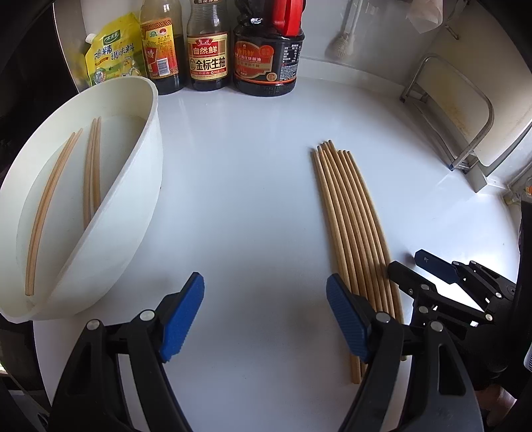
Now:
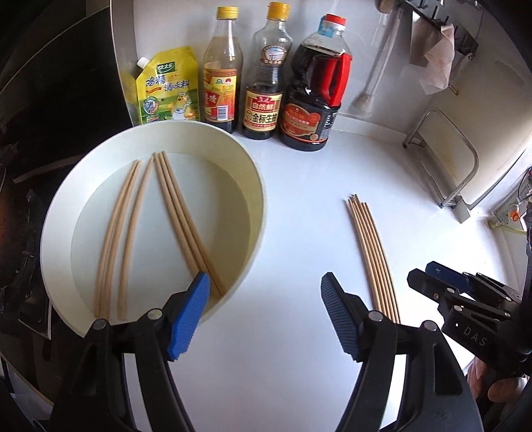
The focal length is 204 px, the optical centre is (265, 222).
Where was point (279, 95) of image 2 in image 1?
[223, 35]
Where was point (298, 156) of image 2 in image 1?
[258, 102]
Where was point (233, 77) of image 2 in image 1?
[168, 26]
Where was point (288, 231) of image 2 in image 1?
[219, 189]
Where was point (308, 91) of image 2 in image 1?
[256, 22]
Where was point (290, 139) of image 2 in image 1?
[245, 85]
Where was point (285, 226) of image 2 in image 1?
[217, 182]
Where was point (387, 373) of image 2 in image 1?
on the gripper
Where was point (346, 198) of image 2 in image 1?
[315, 146]
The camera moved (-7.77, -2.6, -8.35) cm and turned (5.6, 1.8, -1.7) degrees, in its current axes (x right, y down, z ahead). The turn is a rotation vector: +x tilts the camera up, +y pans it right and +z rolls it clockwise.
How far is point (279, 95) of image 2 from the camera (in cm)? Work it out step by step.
Match in image 1: (223, 35)
Lens distortion: too large to triangulate
Depth ≈ 28.7 cm
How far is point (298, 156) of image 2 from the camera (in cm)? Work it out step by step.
Match in image 1: (258, 102)
Lens distortion: too large to triangulate
Depth ≈ 35.1 cm
